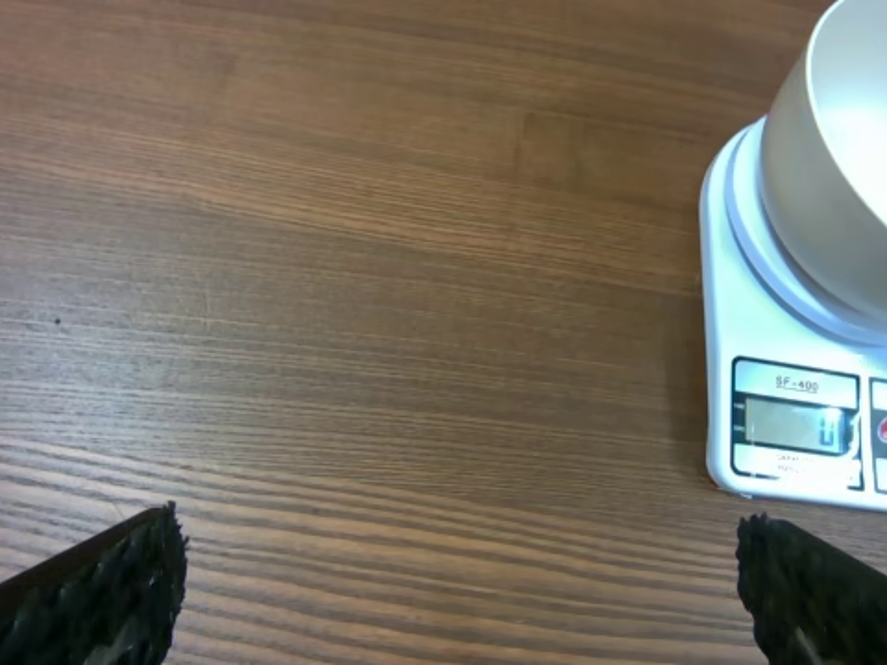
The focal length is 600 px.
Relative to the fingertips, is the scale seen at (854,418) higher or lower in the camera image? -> In the camera image, the scale seen at (854,418) appears higher than the fingertips.
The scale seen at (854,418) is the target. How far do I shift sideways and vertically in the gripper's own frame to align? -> Go 0.181 m to the right and 0.089 m down.
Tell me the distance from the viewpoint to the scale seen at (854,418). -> Looks like 0.285 m.
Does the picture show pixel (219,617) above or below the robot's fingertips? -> Pixel (219,617) appears below the robot's fingertips in the picture.
